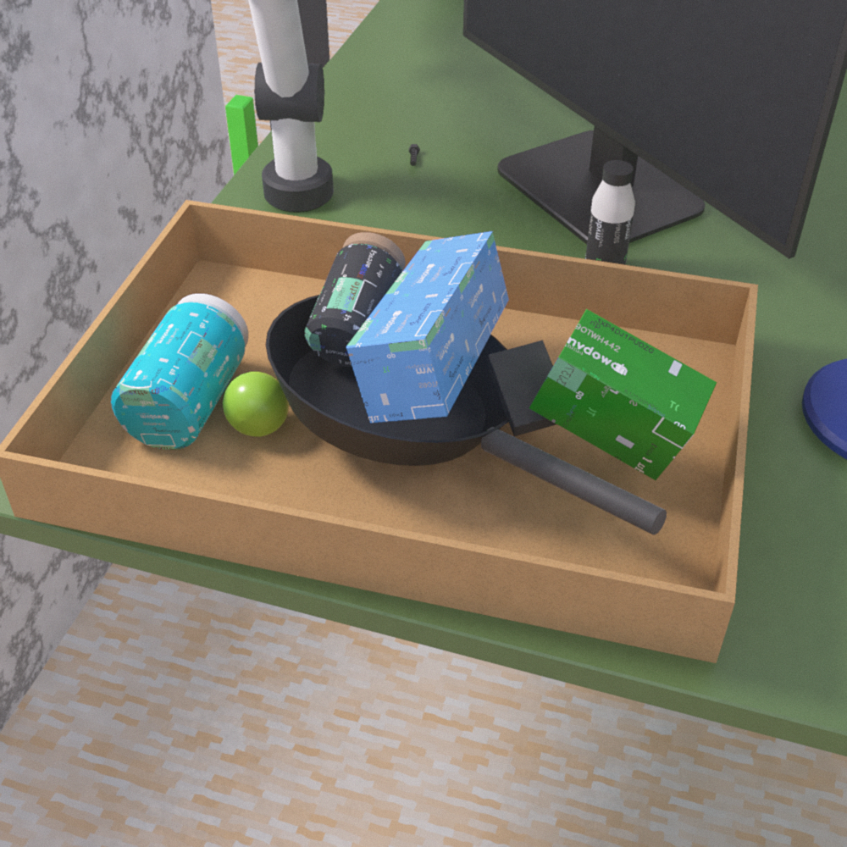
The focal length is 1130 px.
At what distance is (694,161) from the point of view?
119.2 cm

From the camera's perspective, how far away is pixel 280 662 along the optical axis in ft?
6.155

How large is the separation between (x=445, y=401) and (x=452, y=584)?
5.78 inches

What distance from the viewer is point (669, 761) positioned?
1.745 meters

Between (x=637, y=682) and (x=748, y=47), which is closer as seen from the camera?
(x=637, y=682)

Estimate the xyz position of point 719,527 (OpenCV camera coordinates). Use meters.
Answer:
(0.254, 0.089, 0.967)

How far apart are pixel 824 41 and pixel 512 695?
1164mm

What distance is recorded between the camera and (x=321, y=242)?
3.911 feet

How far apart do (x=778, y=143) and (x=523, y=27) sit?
1.376ft

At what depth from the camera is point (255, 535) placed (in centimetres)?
91.0

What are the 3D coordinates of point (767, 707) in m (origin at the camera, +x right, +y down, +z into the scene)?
(0.257, 0.212, 0.842)

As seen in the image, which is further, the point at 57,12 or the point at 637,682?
the point at 57,12

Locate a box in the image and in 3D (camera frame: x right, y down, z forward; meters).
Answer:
(429, 329), at (0.005, -0.074, 0.891)

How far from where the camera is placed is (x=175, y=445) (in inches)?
40.09

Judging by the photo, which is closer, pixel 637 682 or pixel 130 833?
pixel 637 682

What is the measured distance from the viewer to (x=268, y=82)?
1226 mm

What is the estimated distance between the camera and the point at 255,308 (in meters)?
1.188

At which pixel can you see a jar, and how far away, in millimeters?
[181, 373], 994 millimeters

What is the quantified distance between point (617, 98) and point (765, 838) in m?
1.087
